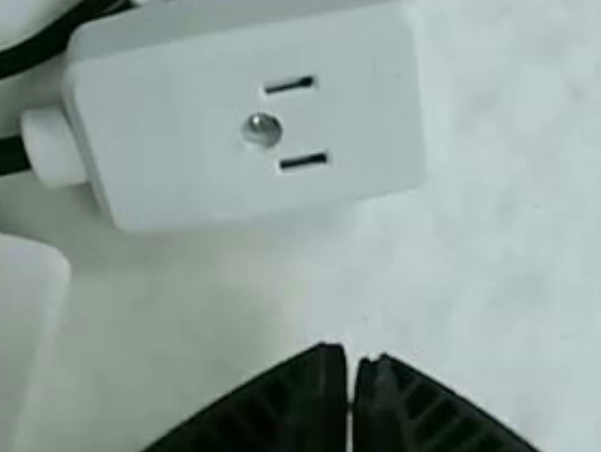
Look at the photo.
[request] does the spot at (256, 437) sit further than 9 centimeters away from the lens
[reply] Yep
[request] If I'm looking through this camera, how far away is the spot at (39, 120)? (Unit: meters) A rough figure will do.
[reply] 0.13 meters from the camera.
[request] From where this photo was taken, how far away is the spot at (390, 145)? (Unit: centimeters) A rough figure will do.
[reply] 13 centimeters.
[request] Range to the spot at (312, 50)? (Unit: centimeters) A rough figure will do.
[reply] The depth is 12 centimeters.
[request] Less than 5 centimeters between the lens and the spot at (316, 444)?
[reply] Nope
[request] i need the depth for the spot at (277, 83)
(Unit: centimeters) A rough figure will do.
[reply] Estimated at 13 centimeters.
